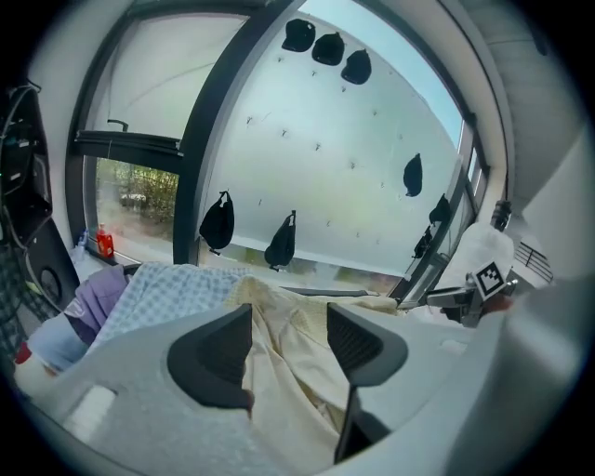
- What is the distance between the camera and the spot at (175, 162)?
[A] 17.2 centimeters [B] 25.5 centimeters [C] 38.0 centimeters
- [C] 38.0 centimeters
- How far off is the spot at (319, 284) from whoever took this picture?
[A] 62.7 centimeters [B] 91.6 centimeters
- [B] 91.6 centimeters
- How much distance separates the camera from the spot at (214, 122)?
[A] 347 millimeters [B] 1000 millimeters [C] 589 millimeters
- [A] 347 millimeters
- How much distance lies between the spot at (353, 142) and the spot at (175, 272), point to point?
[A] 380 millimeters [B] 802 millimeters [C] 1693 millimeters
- [B] 802 millimeters
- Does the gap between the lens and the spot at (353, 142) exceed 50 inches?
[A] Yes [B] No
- [B] No
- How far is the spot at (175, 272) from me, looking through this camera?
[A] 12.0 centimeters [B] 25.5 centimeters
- [B] 25.5 centimeters
